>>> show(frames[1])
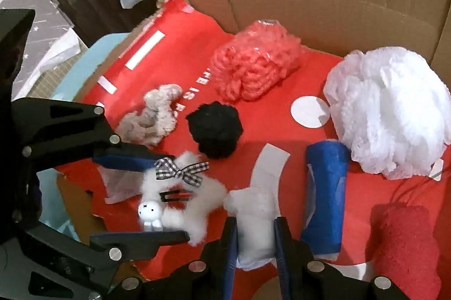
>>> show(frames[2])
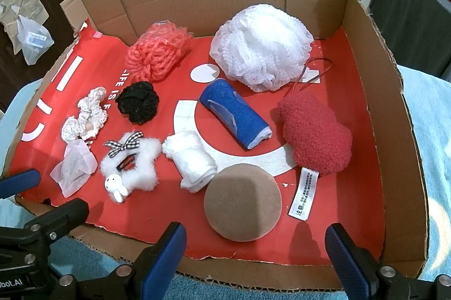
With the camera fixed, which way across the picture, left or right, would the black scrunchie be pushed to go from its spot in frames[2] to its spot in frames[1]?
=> right
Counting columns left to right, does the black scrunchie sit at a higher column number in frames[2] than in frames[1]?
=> no
